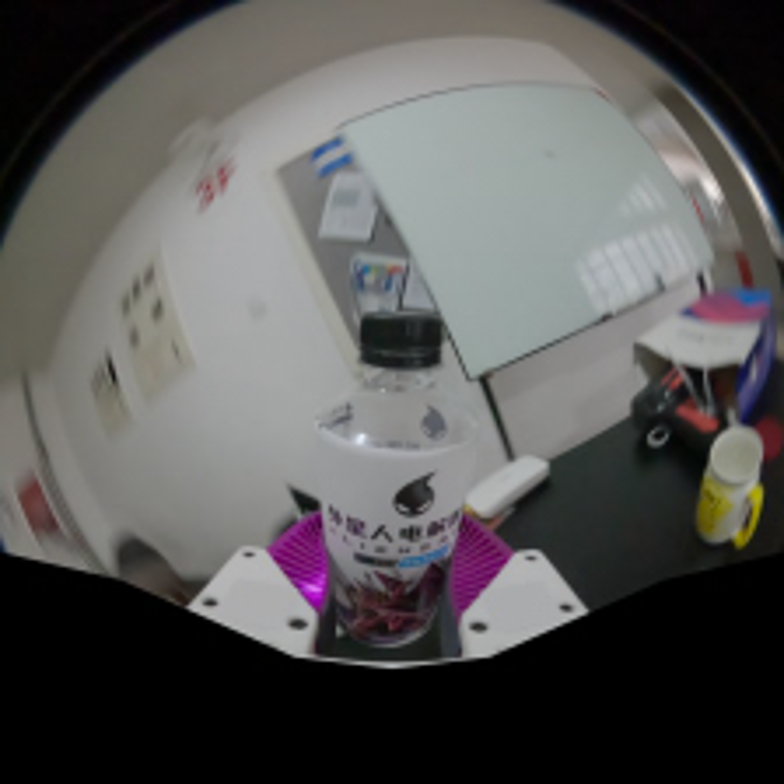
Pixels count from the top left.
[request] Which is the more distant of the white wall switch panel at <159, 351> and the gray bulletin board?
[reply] the white wall switch panel
